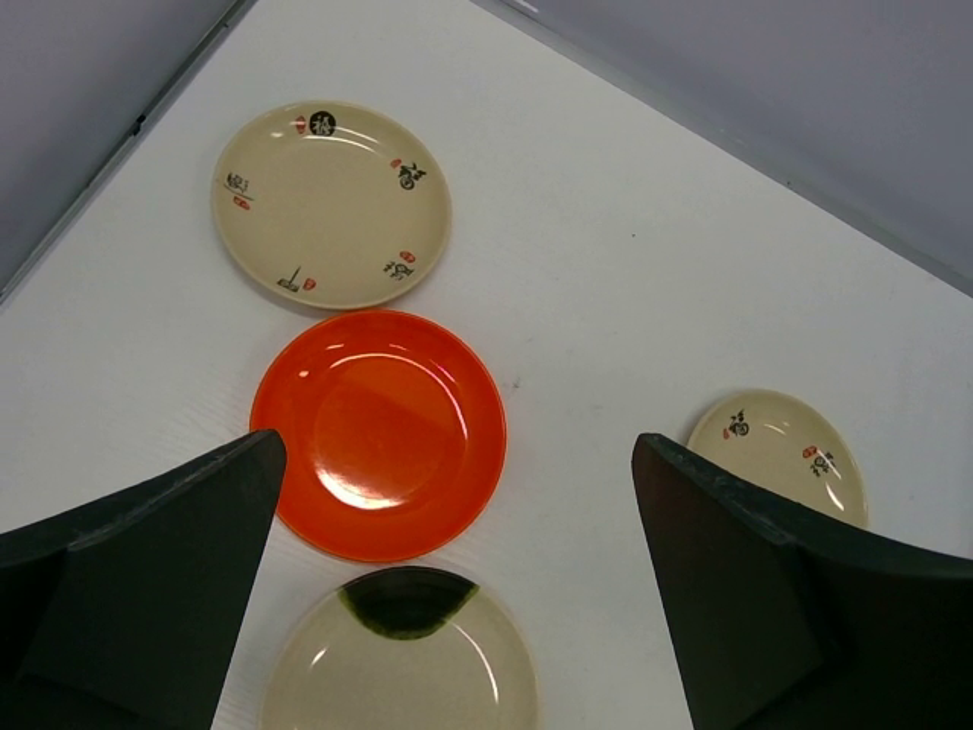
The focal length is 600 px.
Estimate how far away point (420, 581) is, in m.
0.34
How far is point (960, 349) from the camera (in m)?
0.52
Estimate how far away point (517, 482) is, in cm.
38.0
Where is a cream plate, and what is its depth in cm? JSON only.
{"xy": [765, 437], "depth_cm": 43.6}
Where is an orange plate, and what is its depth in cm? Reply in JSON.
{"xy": [383, 406], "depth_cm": 36.9}
